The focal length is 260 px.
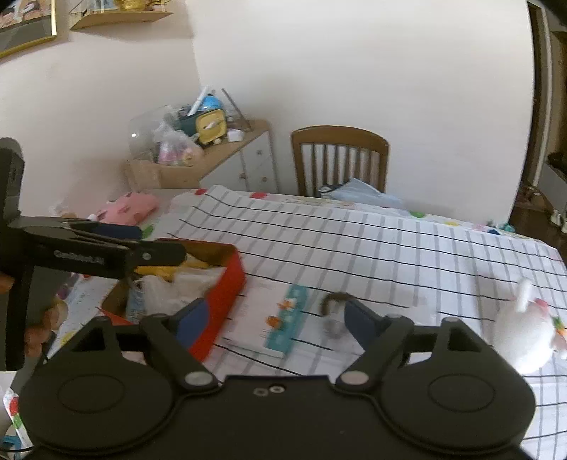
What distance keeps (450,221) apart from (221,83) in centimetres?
118.6

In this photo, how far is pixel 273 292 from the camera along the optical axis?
0.379 m

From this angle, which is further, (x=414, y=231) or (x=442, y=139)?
(x=442, y=139)

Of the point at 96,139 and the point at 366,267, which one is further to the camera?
the point at 96,139

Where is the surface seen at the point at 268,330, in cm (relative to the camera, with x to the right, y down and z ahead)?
(-1.2, 11.5, 32.8)

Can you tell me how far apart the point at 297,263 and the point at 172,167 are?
548 mm

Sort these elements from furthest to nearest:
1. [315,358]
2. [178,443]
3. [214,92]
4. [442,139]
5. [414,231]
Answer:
[214,92] → [442,139] → [414,231] → [315,358] → [178,443]

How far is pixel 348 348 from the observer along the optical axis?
311mm

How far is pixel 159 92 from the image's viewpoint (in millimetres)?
929

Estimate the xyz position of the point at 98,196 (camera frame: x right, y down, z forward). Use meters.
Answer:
(-0.637, -0.160, 0.770)

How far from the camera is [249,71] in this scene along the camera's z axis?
105.1 centimetres

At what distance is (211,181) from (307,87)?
627mm

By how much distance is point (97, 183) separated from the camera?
2.477 feet

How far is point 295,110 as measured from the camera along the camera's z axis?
43.58 inches

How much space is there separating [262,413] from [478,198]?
1.396m

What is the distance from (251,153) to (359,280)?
0.834 meters

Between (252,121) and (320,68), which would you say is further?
(252,121)

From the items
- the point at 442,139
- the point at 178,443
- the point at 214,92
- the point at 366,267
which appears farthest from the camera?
the point at 214,92

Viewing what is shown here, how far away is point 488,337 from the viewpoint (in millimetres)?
269

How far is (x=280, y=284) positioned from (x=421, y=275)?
0.759ft

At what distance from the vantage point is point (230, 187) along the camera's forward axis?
954mm

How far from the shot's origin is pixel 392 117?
3.178ft

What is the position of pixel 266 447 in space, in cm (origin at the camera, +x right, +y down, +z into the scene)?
(-0.2, 3.7, 3.7)
